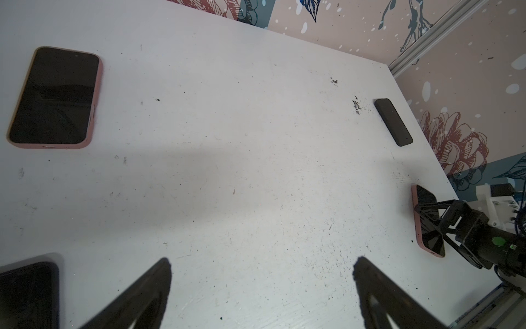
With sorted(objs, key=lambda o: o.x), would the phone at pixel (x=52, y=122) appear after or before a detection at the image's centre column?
Before.
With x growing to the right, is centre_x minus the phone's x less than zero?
No.
